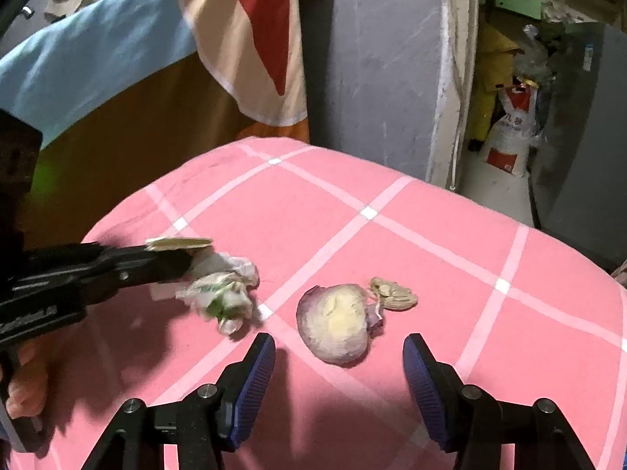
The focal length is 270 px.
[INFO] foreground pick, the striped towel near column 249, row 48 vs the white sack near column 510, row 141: the striped towel
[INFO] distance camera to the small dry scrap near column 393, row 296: 6 inches
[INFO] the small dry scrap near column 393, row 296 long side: 1 inch
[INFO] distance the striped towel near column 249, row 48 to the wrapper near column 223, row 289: 13 inches
